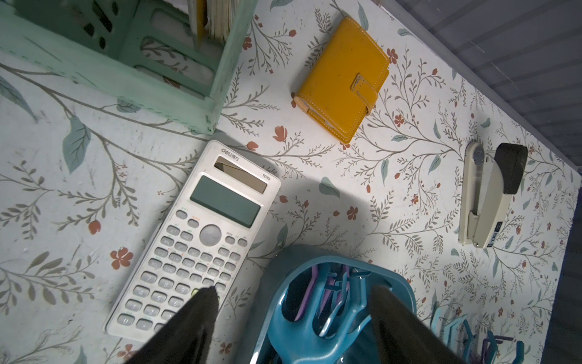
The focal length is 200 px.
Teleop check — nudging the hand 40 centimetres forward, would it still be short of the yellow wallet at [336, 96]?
no

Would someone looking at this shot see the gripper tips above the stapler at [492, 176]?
no

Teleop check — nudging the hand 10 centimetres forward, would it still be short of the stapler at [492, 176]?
yes

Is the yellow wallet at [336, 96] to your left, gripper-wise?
no

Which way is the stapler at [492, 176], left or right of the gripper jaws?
right

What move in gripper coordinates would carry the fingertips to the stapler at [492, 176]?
right by 28.8 centimetres, then down by 3.7 centimetres, then forward by 20.0 centimetres

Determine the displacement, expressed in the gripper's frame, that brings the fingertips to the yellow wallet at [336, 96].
right by 4.8 centimetres, then up by 6.6 centimetres, then forward by 16.5 centimetres

